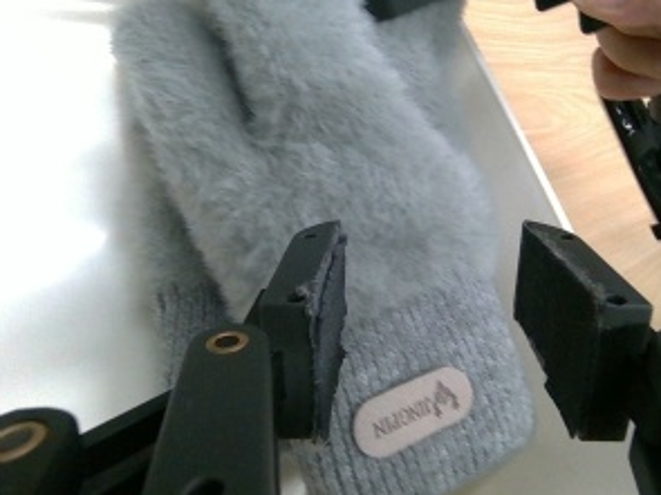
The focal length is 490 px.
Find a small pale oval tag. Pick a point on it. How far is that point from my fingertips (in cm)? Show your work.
Where the fingertips would meet: at (431, 262), depth: about 11.4 cm
Small pale oval tag: at (426, 404), depth: about 14.7 cm
Forward = object depth - fingertip depth = 14.7 - 11.4 = 3.3 cm
Right of the fingertips: about 0.1 cm
Down from the fingertips: about 4.5 cm
Total distance = sqrt(forward^2 + right^2 + down^2) = sqrt(3.3^2 + 0.1^2 + 4.5^2) = 5.6 cm
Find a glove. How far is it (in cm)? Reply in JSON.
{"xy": [292, 104], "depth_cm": 15.1}
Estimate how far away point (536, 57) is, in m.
0.41
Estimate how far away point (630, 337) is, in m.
0.07
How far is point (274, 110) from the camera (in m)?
0.15
